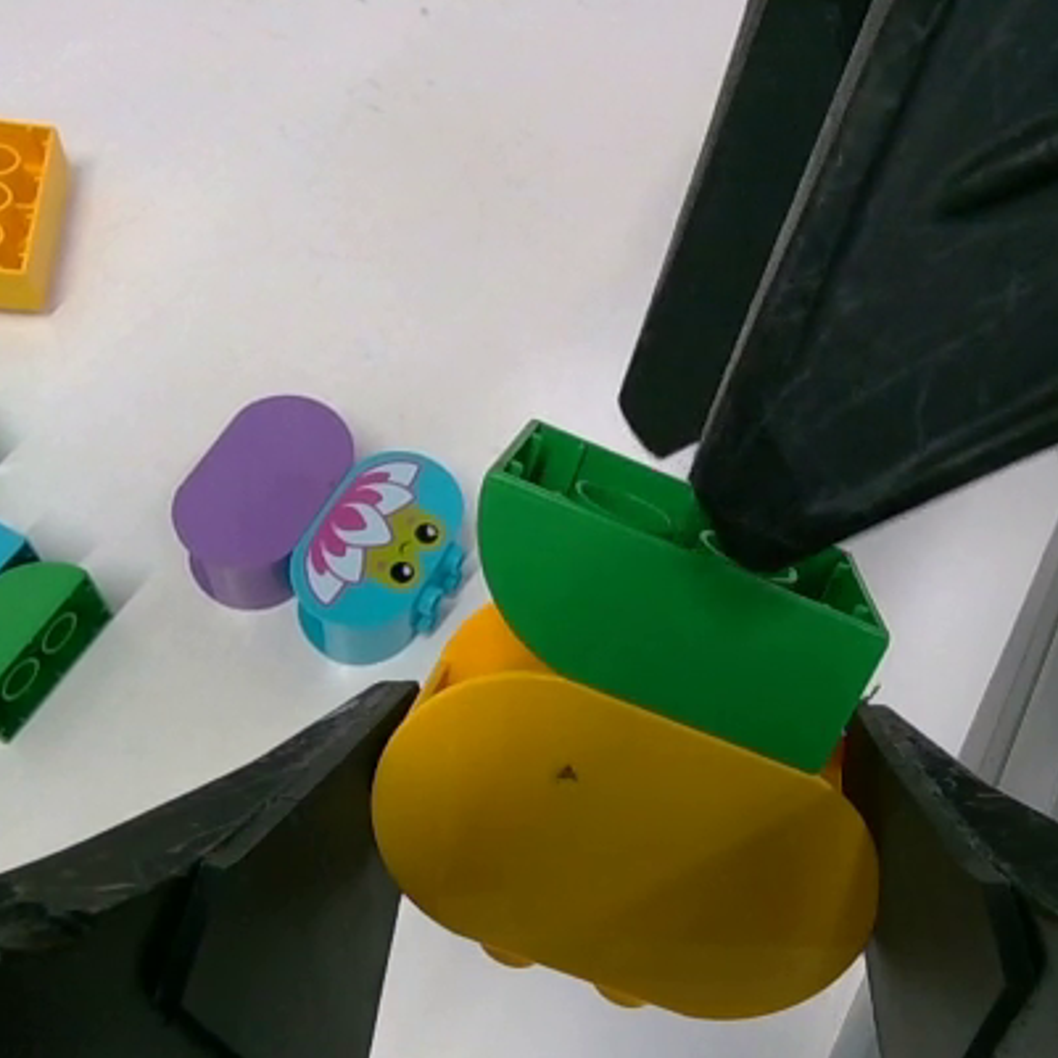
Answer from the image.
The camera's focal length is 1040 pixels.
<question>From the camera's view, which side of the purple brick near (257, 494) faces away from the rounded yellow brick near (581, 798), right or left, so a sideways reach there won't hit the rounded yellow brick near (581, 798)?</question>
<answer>left</answer>
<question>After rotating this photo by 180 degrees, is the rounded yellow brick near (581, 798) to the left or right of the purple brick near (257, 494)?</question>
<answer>left</answer>
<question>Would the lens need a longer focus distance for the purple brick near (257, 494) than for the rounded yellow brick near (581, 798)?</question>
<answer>yes</answer>
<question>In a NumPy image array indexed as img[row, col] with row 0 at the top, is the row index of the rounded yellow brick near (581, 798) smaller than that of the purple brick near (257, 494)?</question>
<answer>no</answer>
